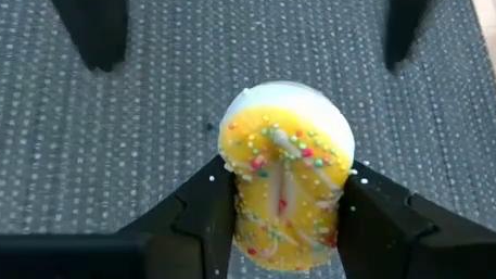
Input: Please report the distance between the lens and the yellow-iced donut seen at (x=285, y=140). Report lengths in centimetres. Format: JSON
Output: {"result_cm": 7.9}
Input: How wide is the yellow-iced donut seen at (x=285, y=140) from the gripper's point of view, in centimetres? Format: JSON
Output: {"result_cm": 2.7}
